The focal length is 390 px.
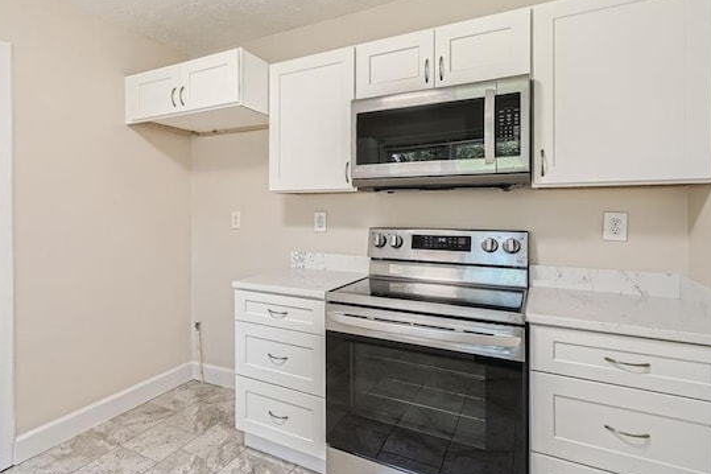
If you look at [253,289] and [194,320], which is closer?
[253,289]

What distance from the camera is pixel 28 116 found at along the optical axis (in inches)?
78.0

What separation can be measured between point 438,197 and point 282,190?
834 millimetres

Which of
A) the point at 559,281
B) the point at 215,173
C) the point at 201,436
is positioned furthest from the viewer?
the point at 215,173

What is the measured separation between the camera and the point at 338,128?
1.95 metres

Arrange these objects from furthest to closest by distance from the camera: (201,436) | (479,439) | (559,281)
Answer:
1. (201,436)
2. (559,281)
3. (479,439)

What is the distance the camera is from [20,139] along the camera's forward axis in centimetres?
195

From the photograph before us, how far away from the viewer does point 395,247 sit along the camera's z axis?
2.10 m

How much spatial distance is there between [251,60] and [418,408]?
73.3 inches

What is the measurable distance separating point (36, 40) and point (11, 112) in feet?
1.35

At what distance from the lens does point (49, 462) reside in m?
2.00

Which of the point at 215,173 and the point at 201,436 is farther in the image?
the point at 215,173

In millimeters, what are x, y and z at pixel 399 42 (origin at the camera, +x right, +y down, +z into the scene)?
(202, -897, 1781)

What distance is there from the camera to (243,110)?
2110 mm

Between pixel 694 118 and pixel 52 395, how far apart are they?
3.14m

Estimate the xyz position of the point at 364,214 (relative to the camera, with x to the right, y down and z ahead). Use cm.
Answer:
(6, -13, 226)

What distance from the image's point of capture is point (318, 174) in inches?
79.5

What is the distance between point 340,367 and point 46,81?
2073 millimetres

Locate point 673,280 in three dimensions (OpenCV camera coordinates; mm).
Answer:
(1315, 178, 1601)

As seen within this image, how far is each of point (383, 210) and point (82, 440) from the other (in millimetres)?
2023

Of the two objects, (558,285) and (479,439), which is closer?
(479,439)

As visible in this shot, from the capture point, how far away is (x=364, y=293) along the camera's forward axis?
5.65 ft

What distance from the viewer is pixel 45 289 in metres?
2.10
